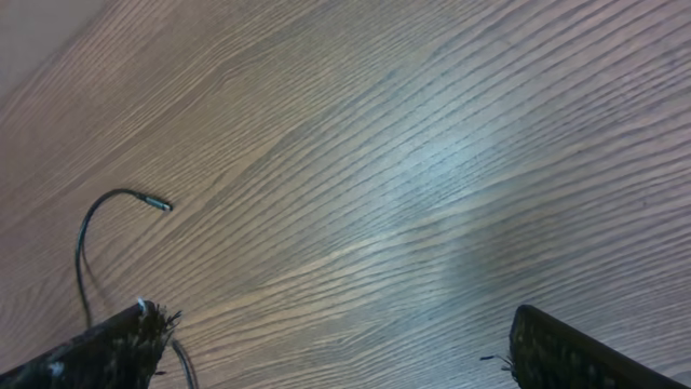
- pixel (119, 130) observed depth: 0.405 m
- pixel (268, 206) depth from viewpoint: 0.339 m
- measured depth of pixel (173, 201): 0.378 m
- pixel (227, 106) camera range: 0.356 m
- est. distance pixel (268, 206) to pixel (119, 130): 0.218 m
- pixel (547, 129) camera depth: 0.260 m
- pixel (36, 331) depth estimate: 0.452 m
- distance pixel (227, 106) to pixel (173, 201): 0.120 m
